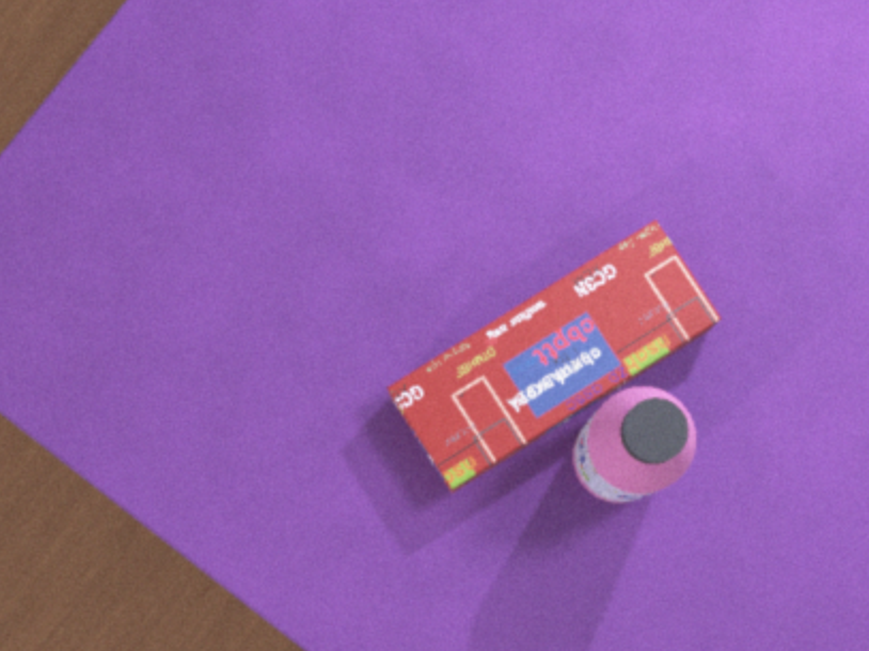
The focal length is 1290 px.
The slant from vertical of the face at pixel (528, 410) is 90°.
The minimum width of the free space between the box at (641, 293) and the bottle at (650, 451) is 7 millimeters.
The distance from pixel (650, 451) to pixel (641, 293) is 141 millimeters.
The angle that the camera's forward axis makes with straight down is 11°.
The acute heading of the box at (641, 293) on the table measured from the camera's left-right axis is 32°.
